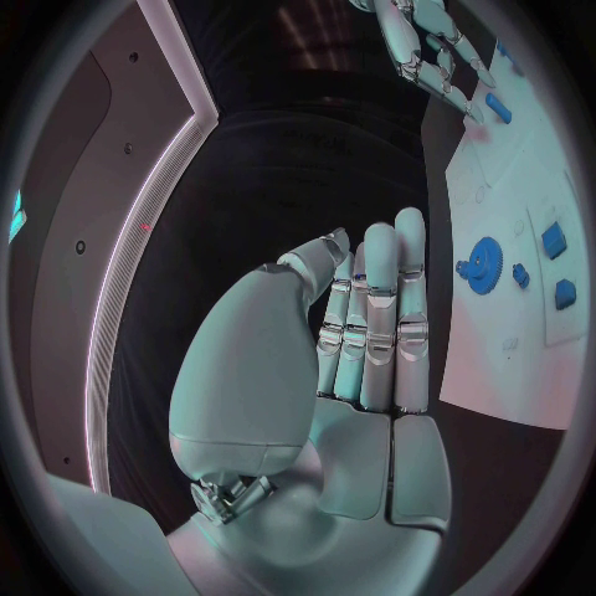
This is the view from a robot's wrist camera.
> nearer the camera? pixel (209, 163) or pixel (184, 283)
pixel (184, 283)
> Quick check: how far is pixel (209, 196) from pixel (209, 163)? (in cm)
around 27.2 cm
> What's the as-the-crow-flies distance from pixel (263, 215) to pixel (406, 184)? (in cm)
around 66.2 cm
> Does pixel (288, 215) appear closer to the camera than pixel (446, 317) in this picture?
no
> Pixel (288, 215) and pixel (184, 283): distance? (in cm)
around 57.1 cm
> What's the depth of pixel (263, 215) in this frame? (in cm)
around 71.2 cm
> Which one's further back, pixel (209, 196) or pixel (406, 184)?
pixel (209, 196)
